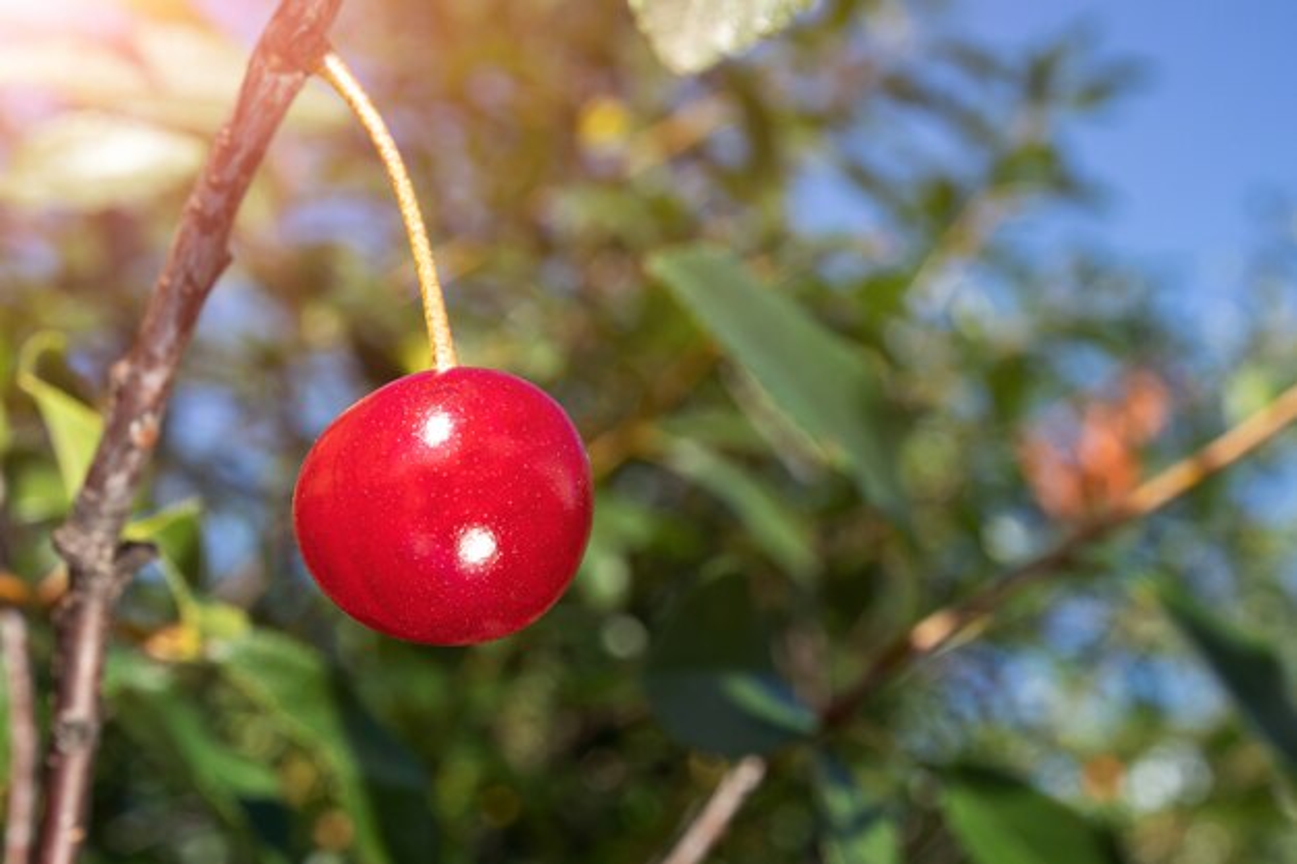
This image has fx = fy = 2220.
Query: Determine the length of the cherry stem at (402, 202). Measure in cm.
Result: close to 2.0 centimetres
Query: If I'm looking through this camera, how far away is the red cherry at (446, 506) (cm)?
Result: Close to 14.1 centimetres.
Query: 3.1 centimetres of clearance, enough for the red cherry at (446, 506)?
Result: Yes.
